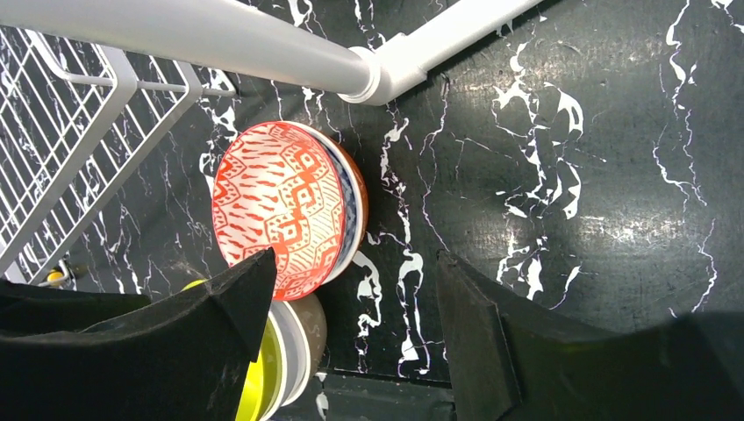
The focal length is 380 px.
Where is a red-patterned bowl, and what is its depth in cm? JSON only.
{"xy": [277, 197], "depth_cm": 30.0}
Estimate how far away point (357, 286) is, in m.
0.322
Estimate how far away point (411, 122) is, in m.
0.275
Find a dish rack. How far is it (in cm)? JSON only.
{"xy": [119, 96], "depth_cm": 24.5}
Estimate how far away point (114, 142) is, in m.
0.415
